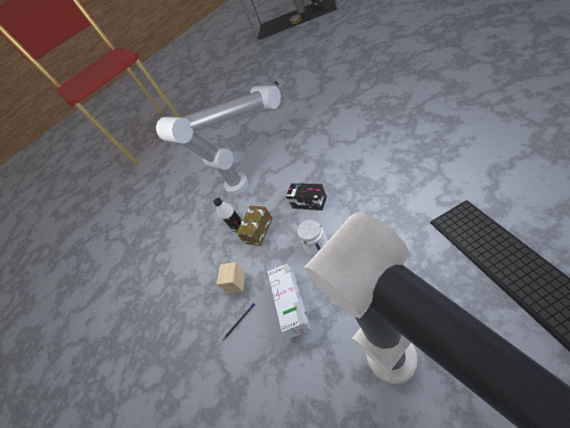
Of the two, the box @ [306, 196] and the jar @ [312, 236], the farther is the box.
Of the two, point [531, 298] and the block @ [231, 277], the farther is the block @ [231, 277].
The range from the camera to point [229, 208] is 106.6 cm.
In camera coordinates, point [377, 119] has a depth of 127.1 cm.
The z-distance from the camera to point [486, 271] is 75.8 cm.
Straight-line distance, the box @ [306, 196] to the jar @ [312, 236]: 19.3 cm.
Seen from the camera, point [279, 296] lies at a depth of 86.1 cm.
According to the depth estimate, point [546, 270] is 71.1 cm from the camera.
